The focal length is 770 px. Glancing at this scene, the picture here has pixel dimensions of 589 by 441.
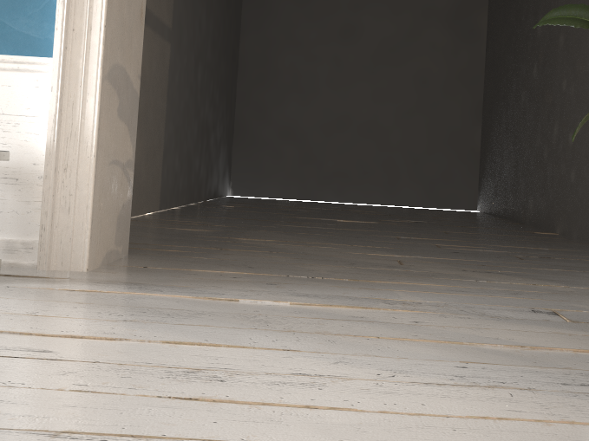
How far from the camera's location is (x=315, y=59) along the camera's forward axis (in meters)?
8.10

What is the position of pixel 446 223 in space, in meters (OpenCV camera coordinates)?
(1.09, 0.02, 5.47)

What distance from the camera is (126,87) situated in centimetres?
242

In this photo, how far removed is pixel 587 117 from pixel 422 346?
0.72m

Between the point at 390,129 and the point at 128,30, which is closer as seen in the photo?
the point at 128,30

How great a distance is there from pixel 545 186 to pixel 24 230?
4.15 metres

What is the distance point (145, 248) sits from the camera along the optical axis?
2863 mm

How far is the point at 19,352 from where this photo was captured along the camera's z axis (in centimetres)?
129

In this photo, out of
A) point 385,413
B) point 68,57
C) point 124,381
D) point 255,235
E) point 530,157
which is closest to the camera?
point 385,413

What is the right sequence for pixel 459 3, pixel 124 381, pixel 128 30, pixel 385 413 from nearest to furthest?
1. pixel 385 413
2. pixel 124 381
3. pixel 128 30
4. pixel 459 3

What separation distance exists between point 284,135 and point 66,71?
19.8ft

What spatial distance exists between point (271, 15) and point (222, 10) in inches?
53.3

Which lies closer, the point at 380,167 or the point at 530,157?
the point at 530,157

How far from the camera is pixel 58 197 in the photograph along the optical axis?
2181 millimetres

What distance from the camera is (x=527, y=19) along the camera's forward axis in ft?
20.2

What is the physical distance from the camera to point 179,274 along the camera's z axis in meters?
2.27

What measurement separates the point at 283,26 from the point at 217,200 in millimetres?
2283

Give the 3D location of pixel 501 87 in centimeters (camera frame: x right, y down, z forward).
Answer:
(196, -126, 708)

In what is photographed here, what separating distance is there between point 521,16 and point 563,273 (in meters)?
4.16

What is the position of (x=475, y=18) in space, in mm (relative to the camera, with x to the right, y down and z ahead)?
(1940, -2158, 7973)

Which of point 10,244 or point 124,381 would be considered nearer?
point 124,381

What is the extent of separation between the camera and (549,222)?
5329 millimetres

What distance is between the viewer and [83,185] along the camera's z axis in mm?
2185
